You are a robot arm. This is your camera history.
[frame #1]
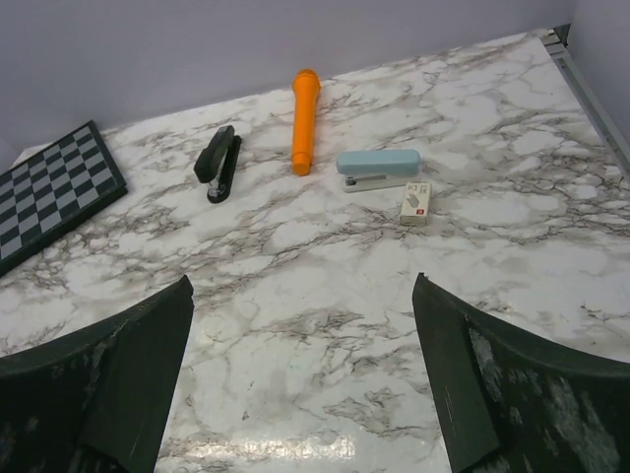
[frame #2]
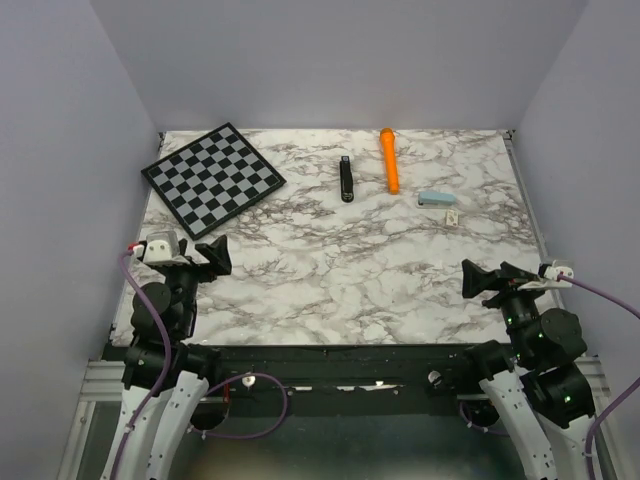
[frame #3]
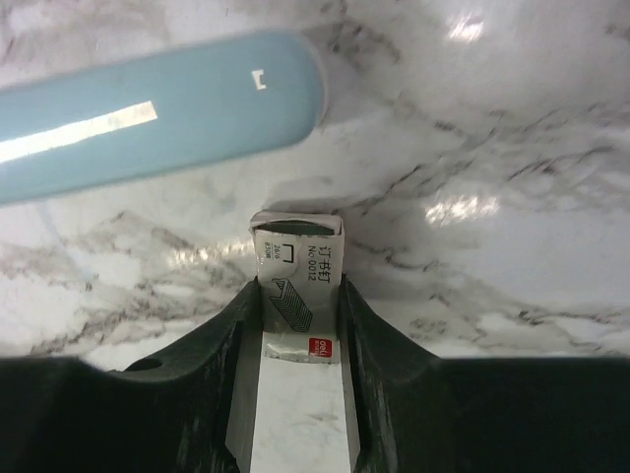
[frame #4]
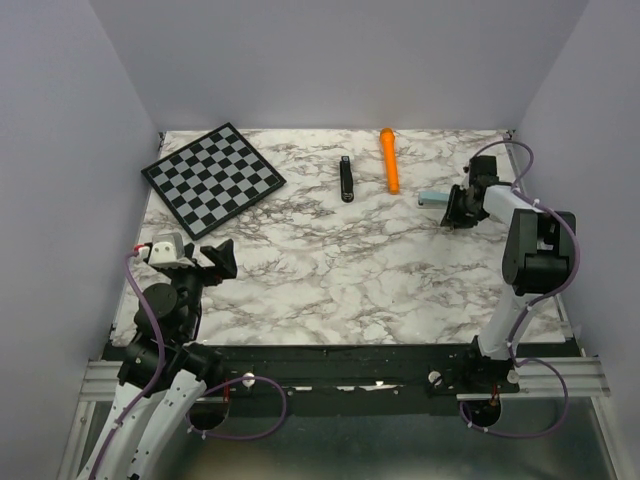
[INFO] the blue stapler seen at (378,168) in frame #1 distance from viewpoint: 49 cm
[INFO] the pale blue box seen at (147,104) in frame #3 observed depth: 9 cm
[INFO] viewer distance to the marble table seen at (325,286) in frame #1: 45 cm
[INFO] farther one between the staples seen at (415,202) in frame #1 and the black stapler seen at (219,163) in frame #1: the black stapler
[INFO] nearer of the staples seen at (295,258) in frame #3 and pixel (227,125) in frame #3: pixel (227,125) in frame #3
